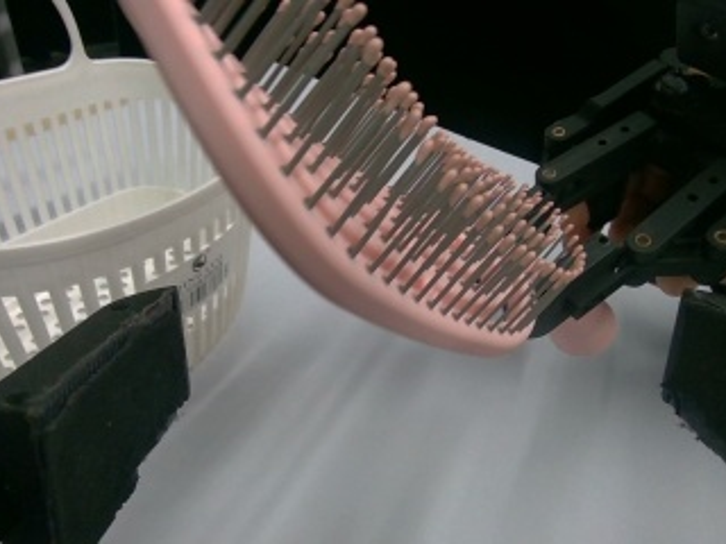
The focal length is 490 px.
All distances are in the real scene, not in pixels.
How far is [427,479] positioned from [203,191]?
15.3cm

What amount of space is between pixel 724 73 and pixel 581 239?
2.85 inches

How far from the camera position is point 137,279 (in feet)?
0.565

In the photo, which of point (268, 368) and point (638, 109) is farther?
point (268, 368)

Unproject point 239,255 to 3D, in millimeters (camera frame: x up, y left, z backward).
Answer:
(8, 56, -228)

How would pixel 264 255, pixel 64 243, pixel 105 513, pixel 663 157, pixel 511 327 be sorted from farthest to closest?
pixel 264 255 → pixel 663 157 → pixel 64 243 → pixel 511 327 → pixel 105 513

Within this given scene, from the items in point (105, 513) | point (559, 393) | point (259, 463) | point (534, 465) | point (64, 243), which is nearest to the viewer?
point (105, 513)

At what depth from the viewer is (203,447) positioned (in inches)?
8.25

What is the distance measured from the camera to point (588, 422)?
0.255 m

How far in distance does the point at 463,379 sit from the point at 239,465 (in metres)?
0.121

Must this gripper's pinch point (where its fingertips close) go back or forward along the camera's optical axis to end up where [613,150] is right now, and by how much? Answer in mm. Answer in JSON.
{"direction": "forward", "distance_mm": 62}

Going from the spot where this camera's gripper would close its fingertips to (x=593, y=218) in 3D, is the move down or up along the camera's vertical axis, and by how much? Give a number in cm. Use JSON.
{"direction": "up", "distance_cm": 3.0}

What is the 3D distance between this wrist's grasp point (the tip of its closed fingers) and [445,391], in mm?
155

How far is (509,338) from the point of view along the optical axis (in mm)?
113

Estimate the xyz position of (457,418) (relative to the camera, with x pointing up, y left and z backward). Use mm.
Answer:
(-73, -47, -243)

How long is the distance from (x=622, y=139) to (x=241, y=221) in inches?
6.15

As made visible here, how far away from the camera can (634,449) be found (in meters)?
0.247

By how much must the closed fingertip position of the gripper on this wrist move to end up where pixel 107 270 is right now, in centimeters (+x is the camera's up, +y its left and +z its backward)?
(0.8, 9.5, -4.7)

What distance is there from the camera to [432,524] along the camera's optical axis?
202mm

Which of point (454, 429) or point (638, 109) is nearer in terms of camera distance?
point (638, 109)

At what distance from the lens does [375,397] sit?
0.244 m

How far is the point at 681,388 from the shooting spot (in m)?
0.078

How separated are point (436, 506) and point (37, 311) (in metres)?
0.167

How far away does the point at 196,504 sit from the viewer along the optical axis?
192 mm

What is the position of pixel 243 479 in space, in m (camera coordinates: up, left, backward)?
(-0.085, 0.049, -0.203)

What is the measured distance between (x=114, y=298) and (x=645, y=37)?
115.3cm

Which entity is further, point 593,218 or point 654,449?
point 654,449
